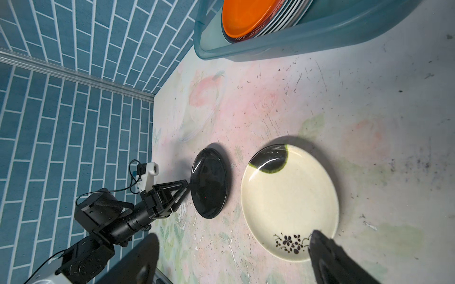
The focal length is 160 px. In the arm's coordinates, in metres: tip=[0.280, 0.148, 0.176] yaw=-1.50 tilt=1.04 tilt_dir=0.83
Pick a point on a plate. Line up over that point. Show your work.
Plate: pixel (288, 193)
Where the gripper would land: (327, 210)
Offset right in the picture ≈ -0.052 m
Offset up in the picture ≈ 0.017 m
Picture right, in the arm's axes = (cos(yaw), sin(yaw)) = (cos(-1.50), sin(-1.50)) = (0.071, -0.997)
Picture up, in the arm's axes = (-sin(yaw), cos(yaw)) = (0.997, 0.071)
Move = offset right × picture right + offset up × picture up = -0.052 × (0.071, -0.997) + 0.017 × (0.997, 0.071) = (0.013, 0.053) m
New position = tip + move = (0.280, 0.148) + (0.013, 0.053) = (0.293, 0.201) m
Length of the move = √(0.013² + 0.053²) = 0.055 m
Already lined up (within 0.02 m)? 0.055 ≥ 0.02, so no
